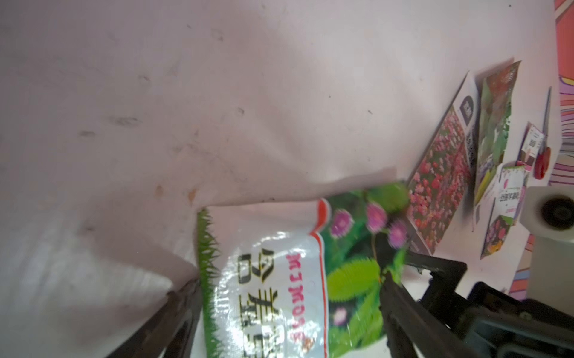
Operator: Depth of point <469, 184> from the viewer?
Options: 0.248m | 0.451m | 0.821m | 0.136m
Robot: 0.248m
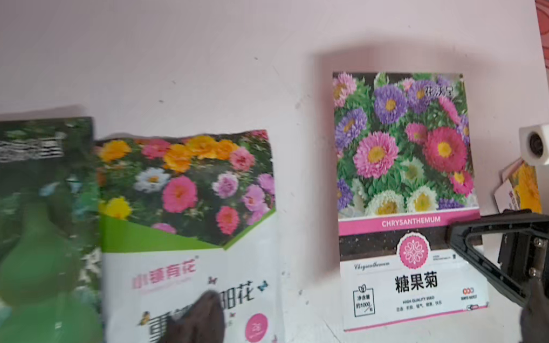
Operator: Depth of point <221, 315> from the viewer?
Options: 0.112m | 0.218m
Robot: 0.112m
